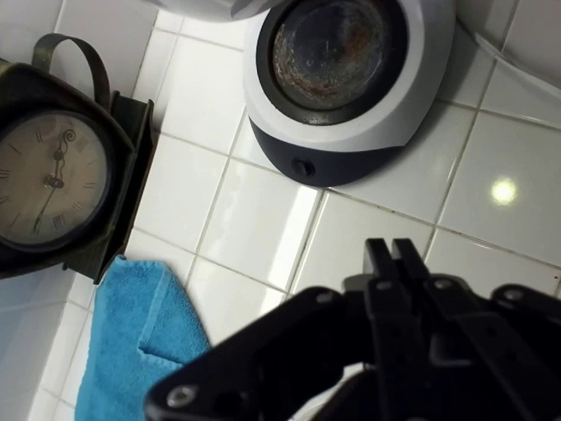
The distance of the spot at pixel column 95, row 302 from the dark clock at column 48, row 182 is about 16 centimetres.
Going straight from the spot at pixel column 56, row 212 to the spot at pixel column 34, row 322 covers 16 centimetres.
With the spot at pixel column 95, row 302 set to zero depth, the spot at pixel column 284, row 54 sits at -12 centimetres.
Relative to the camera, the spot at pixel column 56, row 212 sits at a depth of 43 centimetres.
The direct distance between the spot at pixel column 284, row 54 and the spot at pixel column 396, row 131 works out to 12 centimetres.
